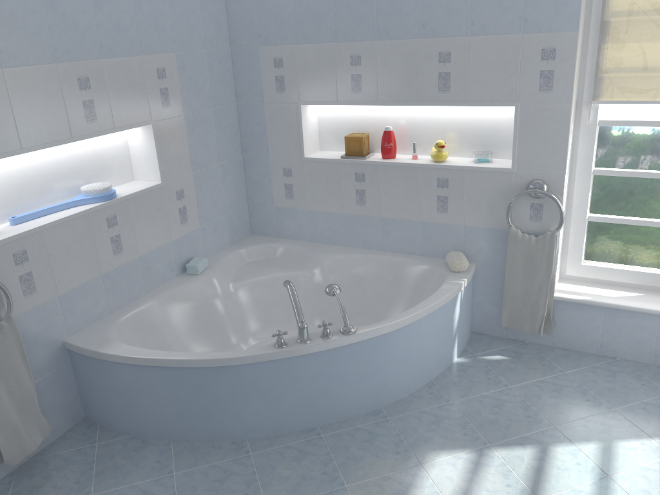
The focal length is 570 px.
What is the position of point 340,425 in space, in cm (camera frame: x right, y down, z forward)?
(5, 83, 269)

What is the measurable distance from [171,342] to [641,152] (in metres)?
2.63

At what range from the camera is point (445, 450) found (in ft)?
8.16

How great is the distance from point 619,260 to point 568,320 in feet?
1.38

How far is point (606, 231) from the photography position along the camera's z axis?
3072mm

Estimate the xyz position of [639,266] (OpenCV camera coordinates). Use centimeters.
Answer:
(165, 10, 306)

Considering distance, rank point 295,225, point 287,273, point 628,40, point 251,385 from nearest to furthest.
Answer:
1. point 251,385
2. point 628,40
3. point 287,273
4. point 295,225

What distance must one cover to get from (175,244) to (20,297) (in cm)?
97

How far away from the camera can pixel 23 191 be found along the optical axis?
2616mm

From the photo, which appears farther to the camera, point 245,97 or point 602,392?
point 245,97

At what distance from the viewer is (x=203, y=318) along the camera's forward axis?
10.6 feet

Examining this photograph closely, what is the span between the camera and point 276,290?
11.4ft

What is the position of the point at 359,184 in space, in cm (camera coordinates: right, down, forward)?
(18, -38, 343)

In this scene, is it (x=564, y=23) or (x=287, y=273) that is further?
(x=287, y=273)

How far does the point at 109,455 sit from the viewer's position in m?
2.58

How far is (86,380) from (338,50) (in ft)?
7.11

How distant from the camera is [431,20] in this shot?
2919 millimetres

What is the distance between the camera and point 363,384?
270 cm

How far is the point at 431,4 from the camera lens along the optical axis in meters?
2.89

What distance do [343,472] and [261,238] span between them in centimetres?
185

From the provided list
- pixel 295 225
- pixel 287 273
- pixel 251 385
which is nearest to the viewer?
pixel 251 385

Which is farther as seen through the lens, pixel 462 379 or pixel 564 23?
pixel 462 379

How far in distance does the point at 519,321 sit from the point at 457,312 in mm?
394
